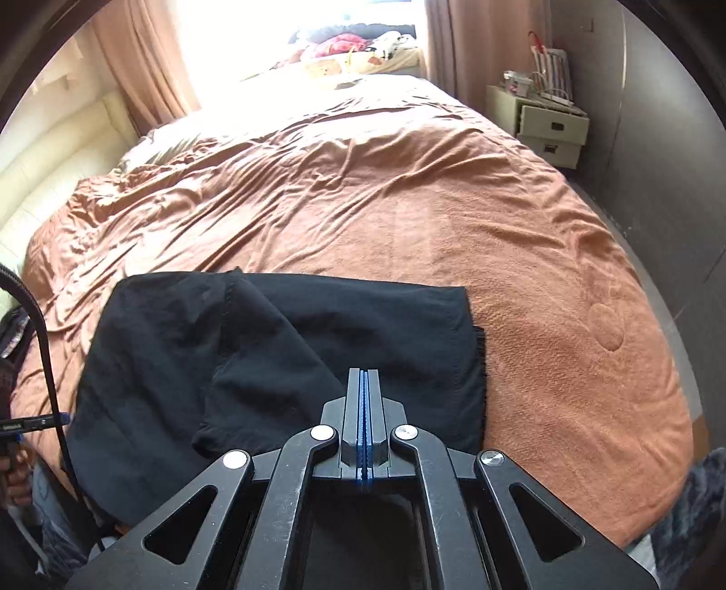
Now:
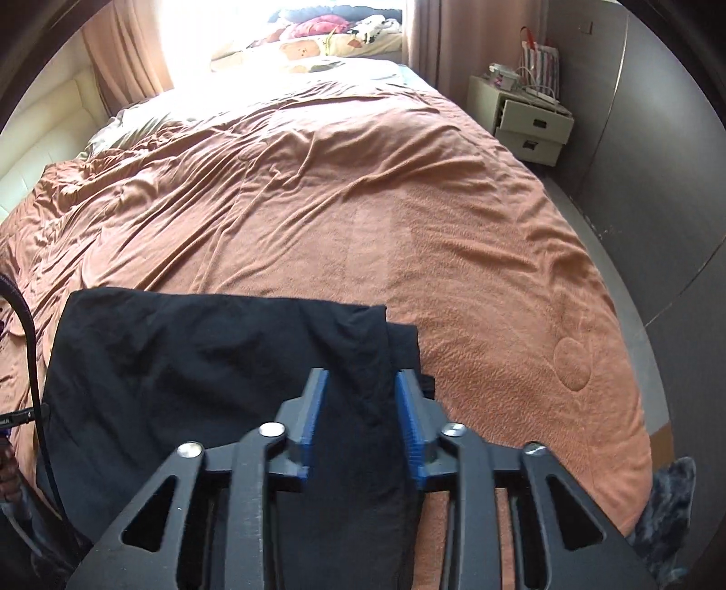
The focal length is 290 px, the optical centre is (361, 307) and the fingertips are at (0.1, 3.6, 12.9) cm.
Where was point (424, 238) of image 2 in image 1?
[461, 222]
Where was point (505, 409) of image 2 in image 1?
[549, 364]
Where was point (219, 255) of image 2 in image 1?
[270, 244]
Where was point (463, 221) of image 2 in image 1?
[494, 208]
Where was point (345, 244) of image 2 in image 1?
[390, 230]
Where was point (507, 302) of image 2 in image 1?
[540, 273]
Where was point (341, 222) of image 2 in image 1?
[384, 213]
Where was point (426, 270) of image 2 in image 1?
[465, 248]
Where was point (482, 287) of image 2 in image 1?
[516, 260]
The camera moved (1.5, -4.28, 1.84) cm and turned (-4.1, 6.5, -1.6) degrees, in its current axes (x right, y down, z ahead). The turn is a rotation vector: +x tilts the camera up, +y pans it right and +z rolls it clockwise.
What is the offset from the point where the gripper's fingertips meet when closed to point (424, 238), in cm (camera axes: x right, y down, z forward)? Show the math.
Same point in image 1: (461, 222)
Lens distortion: too large to triangulate
Depth ≈ 28.3 cm
Right of the camera ≈ 6.3 cm
Down from the camera ≈ -7.0 cm
From the fingertips = (right, down, depth) − fingertips = (6.3, -7.0, 28.3) − (0.1, 3.6, 12.9) = (6.2, -10.6, 15.4) cm
Between the fingers? no
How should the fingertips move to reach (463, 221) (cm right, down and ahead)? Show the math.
Same point in image 1: (494, 208)
Lens distortion: too large to triangulate
Depth ≈ 29.8 cm
Right of the camera ≈ 11.3 cm
Down from the camera ≈ -9.5 cm
From the fingertips = (right, down, depth) − fingertips = (11.3, -9.5, 29.8) − (0.1, 3.6, 12.9) = (11.2, -13.1, 16.9) cm
Between the fingers? no
